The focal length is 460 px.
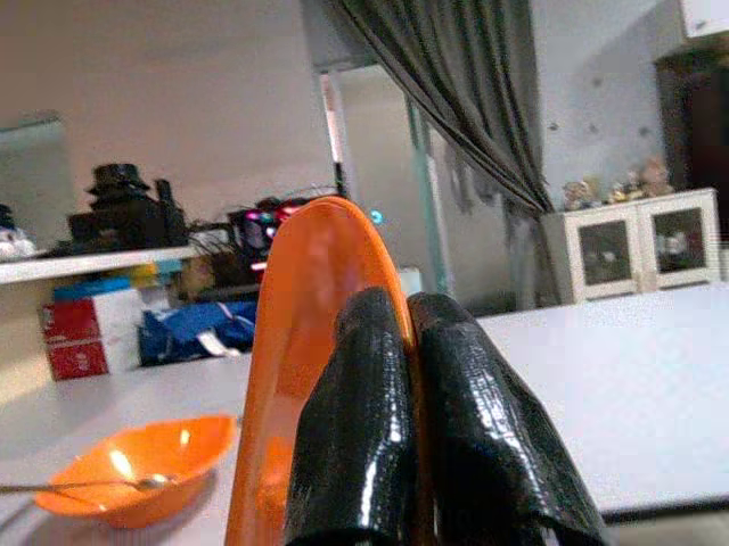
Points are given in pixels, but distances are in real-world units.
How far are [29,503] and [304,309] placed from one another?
1.802 ft

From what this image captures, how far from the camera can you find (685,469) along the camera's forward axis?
40.4 centimetres

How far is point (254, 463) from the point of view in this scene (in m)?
0.198

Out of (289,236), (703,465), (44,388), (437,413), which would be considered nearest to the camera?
(437,413)

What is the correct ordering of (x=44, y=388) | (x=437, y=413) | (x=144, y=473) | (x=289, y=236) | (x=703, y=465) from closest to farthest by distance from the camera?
(x=437, y=413), (x=289, y=236), (x=703, y=465), (x=144, y=473), (x=44, y=388)

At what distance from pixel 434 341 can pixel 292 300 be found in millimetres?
119

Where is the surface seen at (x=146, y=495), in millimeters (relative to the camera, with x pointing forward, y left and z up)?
(413, 197, -206)

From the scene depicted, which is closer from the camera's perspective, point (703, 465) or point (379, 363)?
point (379, 363)

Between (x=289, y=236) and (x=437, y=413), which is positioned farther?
(x=289, y=236)

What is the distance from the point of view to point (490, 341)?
0.075m

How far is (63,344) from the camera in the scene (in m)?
1.114

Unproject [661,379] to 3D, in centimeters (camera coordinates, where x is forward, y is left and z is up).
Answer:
(58.0, -37.3, -14.2)

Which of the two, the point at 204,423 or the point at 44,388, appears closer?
the point at 204,423

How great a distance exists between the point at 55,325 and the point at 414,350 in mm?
1287

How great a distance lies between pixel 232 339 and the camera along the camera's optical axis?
1195 millimetres

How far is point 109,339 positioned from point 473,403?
1.265m

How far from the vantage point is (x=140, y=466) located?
0.524m

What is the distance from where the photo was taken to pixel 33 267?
88.1 centimetres

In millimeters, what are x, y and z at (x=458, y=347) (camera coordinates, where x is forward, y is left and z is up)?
(71, -14, -12)

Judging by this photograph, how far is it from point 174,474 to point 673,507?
0.483 meters

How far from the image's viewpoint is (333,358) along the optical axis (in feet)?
0.232

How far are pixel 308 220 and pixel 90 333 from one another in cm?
114.8

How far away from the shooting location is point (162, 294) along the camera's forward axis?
1389 millimetres
